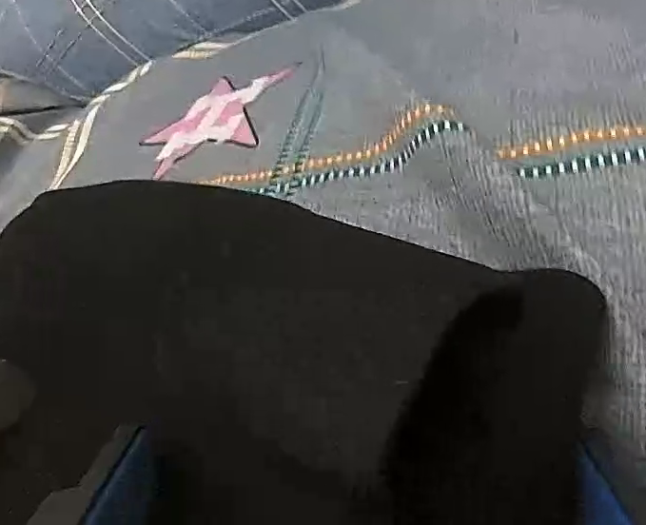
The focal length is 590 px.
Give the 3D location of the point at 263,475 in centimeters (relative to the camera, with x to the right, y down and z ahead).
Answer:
(-1.3, 4.5, 11.7)

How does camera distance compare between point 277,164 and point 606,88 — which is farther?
point 277,164

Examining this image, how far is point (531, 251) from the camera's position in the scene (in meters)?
0.149

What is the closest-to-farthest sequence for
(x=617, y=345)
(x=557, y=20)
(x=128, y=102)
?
(x=617, y=345), (x=557, y=20), (x=128, y=102)

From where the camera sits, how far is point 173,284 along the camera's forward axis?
15.3 cm

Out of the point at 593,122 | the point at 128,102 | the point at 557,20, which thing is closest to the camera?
the point at 593,122

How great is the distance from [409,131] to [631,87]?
0.081 meters

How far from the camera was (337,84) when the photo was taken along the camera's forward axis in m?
0.263

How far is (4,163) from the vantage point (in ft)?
1.612

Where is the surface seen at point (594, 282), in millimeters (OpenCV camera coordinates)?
(64, 5, 128)

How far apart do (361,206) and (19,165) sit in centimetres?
42.2

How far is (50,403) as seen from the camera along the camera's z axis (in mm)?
147

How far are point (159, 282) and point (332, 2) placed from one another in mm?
336

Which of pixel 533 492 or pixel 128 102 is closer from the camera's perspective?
pixel 533 492

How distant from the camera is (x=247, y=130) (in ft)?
0.908

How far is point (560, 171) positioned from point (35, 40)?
531 millimetres

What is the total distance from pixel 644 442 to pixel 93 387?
135mm

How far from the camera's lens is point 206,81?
36.9 centimetres

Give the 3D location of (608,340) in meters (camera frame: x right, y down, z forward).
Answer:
(0.066, 0.018, 0.124)

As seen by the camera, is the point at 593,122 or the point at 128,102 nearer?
the point at 593,122

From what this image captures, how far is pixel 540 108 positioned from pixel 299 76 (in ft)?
0.480

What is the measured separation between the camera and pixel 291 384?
4.77 inches

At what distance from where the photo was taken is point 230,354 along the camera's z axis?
0.133m
